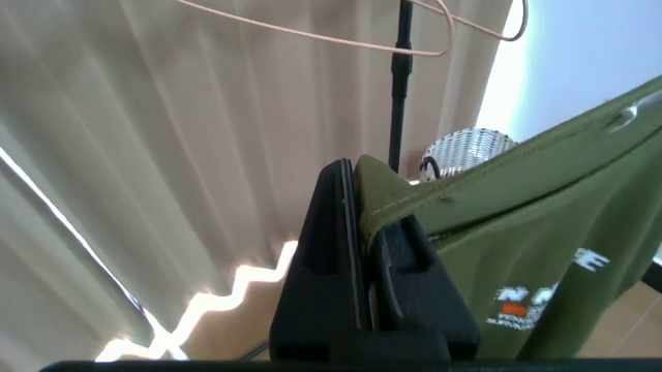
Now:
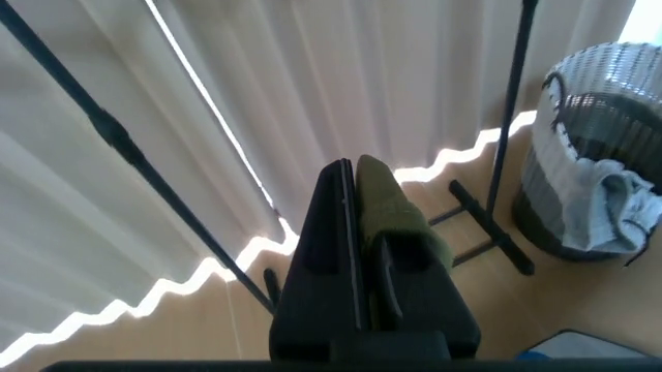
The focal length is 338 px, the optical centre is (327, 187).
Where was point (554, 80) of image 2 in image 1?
[429, 164]
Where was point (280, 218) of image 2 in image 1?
[147, 314]
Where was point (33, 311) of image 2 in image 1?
out of view
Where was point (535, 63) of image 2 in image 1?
[411, 143]
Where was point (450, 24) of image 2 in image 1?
[331, 103]
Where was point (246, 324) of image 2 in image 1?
out of view
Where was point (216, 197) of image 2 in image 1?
[47, 301]
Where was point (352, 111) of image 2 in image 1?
[231, 188]
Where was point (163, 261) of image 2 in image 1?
out of view
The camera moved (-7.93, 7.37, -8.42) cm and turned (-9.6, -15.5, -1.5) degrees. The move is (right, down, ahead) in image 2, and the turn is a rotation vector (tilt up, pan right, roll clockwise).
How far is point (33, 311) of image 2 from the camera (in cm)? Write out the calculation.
Same point in image 1: out of view, so can't triangulate
Estimated depth ≈ 110.9 cm
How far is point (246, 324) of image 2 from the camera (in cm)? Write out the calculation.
Same point in image 1: out of view, so can't triangulate
Estimated depth ≈ 115.8 cm
